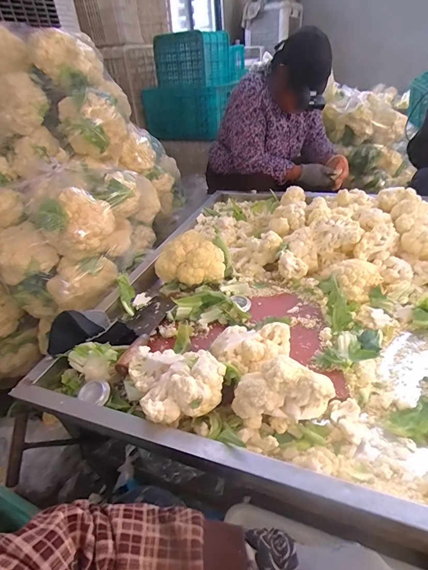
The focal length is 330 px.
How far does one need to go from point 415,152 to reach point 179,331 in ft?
3.967

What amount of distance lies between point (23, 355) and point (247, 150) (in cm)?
111.4

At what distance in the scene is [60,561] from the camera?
261 mm

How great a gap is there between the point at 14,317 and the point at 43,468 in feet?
1.546

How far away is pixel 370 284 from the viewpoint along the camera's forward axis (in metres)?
0.803

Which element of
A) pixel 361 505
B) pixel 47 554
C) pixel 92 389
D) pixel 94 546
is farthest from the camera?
pixel 92 389

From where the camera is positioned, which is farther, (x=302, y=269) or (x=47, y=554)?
(x=302, y=269)

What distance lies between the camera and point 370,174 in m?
2.012

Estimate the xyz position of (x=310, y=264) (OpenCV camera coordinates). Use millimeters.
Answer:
(260, -55, 897)

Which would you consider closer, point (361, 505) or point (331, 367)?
point (361, 505)

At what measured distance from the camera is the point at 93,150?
101.3 cm

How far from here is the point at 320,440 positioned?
53.0cm

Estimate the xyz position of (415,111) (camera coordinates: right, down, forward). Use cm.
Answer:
(123.3, -106.0, 203.5)

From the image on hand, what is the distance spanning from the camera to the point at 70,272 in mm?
948

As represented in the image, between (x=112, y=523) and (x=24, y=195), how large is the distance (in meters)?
0.911

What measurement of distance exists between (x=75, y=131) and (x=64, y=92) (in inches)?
3.89

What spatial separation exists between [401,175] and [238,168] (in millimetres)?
1337

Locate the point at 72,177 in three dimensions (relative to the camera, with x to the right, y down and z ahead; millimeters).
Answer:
(-461, -350, 1083)

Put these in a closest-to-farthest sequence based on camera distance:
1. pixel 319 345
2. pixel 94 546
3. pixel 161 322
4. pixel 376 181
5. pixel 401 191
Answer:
pixel 94 546 < pixel 319 345 < pixel 161 322 < pixel 401 191 < pixel 376 181

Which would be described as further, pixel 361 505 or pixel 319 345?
pixel 319 345

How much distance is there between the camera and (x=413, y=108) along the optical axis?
6.706 ft

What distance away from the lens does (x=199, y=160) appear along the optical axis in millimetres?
2118

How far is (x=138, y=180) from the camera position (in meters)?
1.038
